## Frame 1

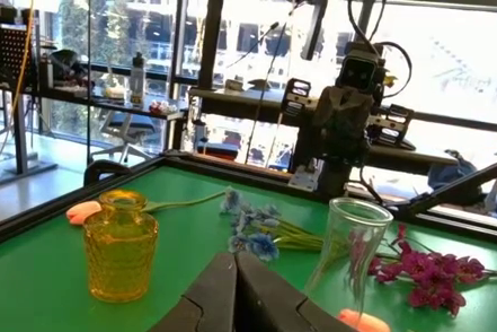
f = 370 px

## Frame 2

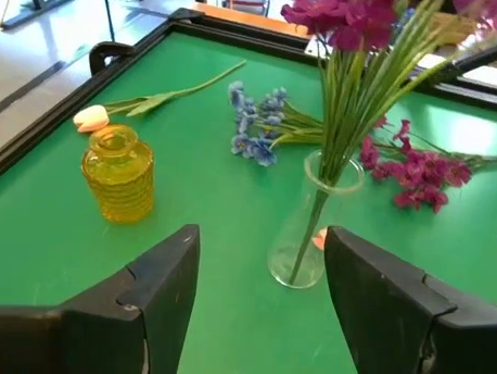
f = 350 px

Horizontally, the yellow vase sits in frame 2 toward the left.
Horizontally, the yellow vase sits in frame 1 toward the left.
